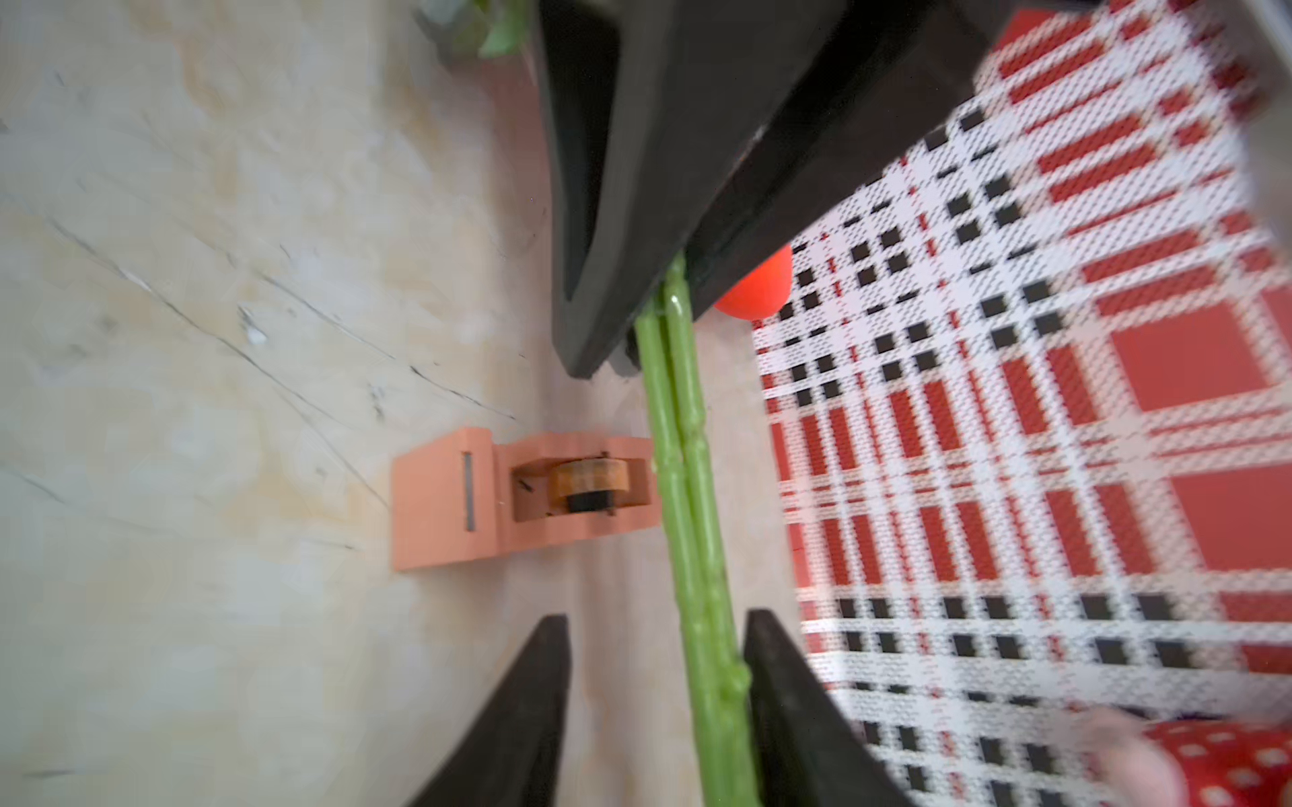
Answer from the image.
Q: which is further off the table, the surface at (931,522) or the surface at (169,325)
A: surface at (931,522)
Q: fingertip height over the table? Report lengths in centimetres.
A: 14.0
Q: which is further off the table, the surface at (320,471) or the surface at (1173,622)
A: surface at (1173,622)
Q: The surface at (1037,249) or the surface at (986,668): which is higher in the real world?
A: surface at (1037,249)
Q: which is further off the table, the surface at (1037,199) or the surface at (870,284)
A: surface at (1037,199)
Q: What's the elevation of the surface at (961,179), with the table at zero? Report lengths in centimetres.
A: 24.4
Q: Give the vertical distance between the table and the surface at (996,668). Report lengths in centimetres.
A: 15.5
